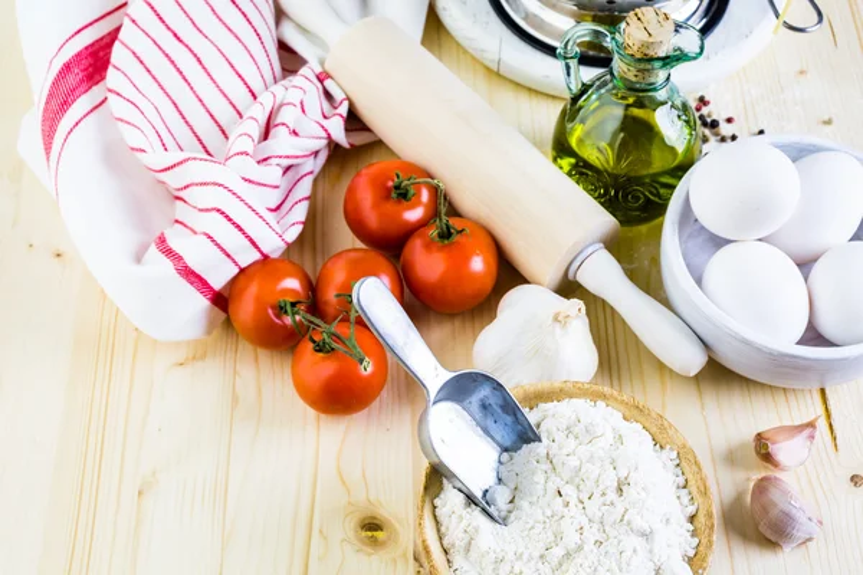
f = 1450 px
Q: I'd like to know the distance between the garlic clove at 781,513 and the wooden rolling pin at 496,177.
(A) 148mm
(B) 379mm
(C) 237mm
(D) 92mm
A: (C)
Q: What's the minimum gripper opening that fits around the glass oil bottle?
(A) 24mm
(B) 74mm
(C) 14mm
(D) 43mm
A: (B)
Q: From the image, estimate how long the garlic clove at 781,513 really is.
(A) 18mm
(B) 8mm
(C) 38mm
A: (C)
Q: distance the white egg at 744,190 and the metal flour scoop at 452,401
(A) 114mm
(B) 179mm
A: (B)
